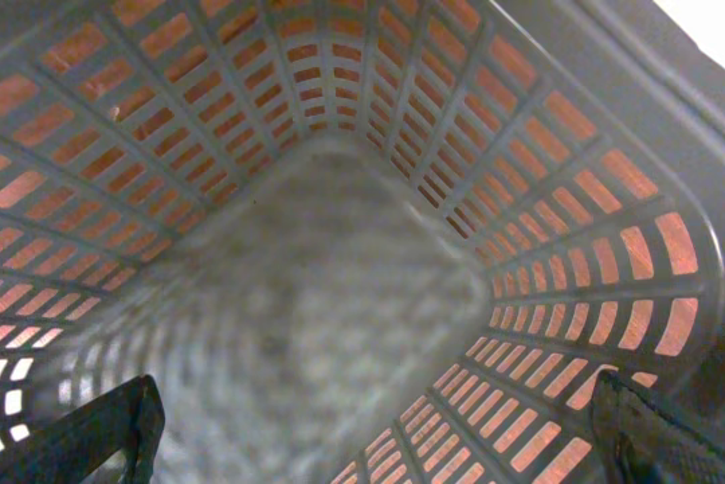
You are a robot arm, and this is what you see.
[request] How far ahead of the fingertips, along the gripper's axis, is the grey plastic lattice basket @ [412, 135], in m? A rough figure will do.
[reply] 0.26 metres
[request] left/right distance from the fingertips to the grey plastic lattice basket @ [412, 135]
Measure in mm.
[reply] 24 millimetres right
